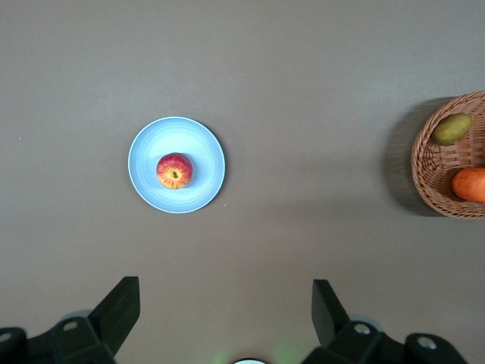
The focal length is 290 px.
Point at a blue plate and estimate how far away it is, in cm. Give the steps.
Pixel: (174, 134)
Edge pixels: (128, 165), (224, 165)
Size in pixels = 224 - 128 = 96 px
Actual size ≈ 19.8 cm
Depth = focal length · actual size / size in pixels = 290 · 19.8 / 96 = 59.8 cm
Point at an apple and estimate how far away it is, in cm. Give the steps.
Pixel: (174, 167)
Edge pixels: (174, 152), (174, 189)
Size in pixels = 189 - 152 = 37 px
Actual size ≈ 7.0 cm
Depth = focal length · actual size / size in pixels = 290 · 7.0 / 37 = 54.9 cm
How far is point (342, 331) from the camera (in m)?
0.106
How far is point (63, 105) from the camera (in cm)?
60.2
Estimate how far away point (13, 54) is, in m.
0.584
